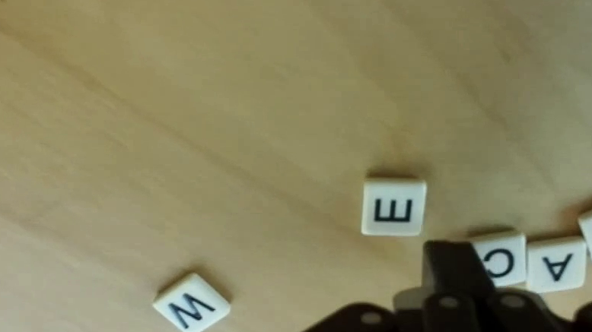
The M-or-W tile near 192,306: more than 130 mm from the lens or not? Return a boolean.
true
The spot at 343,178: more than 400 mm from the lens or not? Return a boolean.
false
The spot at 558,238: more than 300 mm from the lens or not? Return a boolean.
false
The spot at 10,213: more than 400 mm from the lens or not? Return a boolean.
false
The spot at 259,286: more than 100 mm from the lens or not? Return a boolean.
true
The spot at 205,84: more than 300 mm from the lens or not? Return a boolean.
false
